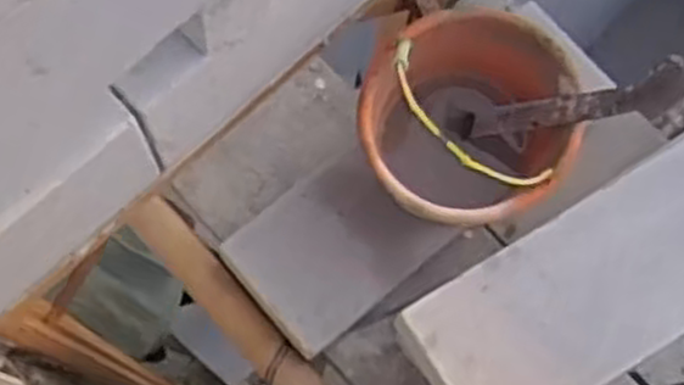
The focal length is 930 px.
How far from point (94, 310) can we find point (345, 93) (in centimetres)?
98.4

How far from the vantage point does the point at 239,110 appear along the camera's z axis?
1.260 m

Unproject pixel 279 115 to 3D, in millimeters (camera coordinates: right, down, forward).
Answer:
(-102, -125, 1502)

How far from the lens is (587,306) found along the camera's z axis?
3.880 feet

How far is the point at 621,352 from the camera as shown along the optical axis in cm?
115.5

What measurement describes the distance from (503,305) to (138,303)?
1.330m

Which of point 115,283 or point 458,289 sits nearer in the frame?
point 458,289

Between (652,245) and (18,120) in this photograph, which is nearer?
(18,120)

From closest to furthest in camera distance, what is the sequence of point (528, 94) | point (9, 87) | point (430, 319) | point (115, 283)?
1. point (9, 87)
2. point (430, 319)
3. point (528, 94)
4. point (115, 283)

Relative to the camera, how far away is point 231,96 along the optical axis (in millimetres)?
1199

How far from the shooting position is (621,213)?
1224 millimetres

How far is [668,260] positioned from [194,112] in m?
0.633

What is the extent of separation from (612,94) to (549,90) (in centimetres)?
11.9

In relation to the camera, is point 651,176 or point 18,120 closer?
point 18,120

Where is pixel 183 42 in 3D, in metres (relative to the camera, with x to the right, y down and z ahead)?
(-0.179, -0.169, 1.042)

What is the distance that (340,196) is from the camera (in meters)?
1.334

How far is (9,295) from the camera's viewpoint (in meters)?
1.141

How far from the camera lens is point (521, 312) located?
3.859 ft

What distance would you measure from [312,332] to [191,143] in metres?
0.327

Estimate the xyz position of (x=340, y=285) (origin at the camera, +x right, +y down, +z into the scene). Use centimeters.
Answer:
(-0.3, 13.5, 134.3)

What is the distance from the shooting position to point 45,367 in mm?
1490

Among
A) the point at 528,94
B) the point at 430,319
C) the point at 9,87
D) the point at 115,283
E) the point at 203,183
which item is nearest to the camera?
the point at 9,87

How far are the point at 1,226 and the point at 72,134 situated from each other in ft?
0.412
